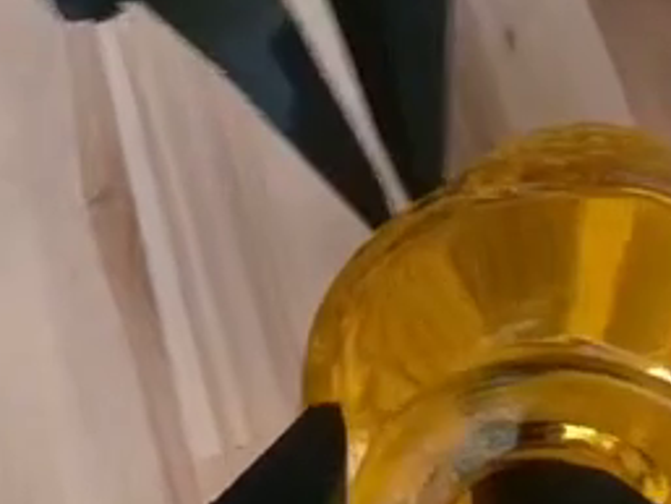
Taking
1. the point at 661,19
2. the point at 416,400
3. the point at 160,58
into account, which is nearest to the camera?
the point at 416,400

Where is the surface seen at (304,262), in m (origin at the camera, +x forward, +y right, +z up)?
(0.219, -0.008, -0.003)

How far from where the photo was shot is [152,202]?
9.53 inches

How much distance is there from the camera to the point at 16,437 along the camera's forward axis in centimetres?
24.9

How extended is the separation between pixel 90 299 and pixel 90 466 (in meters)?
0.048

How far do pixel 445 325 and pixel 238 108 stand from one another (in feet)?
0.489

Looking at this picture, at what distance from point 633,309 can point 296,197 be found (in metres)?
0.138

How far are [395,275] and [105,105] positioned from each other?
0.175m

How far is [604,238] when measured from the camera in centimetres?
9.5

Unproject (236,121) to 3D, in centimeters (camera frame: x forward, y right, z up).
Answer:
(23.4, -2.7, 3.6)

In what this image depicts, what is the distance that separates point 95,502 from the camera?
0.234m

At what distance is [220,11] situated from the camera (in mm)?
123

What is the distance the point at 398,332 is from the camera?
0.334ft

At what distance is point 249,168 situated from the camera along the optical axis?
23.0 cm

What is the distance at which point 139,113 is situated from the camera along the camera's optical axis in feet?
0.817

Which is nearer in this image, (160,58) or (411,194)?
(411,194)

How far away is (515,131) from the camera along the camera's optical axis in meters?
0.201

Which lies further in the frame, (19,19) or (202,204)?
(19,19)

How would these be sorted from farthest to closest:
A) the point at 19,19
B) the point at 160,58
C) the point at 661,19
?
the point at 19,19 > the point at 160,58 > the point at 661,19

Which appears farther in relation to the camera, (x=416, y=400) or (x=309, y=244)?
(x=309, y=244)

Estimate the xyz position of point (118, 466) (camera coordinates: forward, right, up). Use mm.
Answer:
(232, -60, -60)

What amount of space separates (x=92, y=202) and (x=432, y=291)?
0.569 ft

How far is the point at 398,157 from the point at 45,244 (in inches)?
5.54
